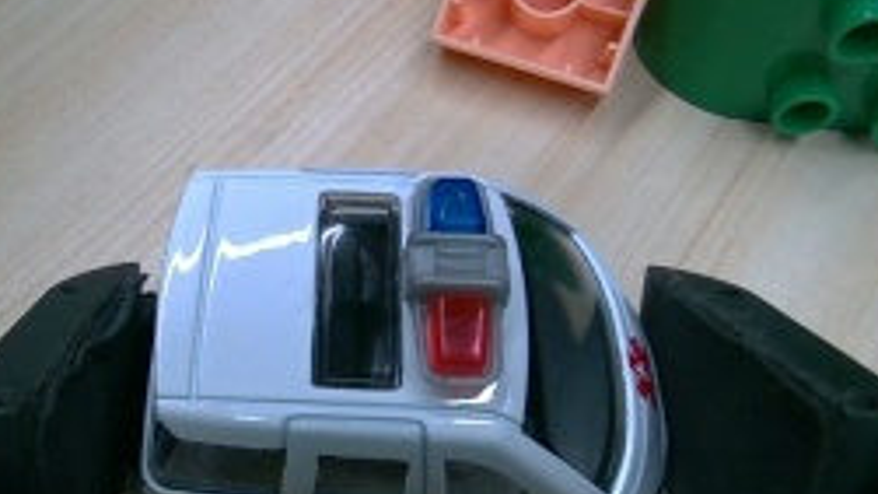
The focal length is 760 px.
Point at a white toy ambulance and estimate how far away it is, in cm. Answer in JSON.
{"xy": [404, 425], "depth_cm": 7.0}
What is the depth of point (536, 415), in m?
0.077
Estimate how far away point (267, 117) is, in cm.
13.5
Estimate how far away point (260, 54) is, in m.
0.142
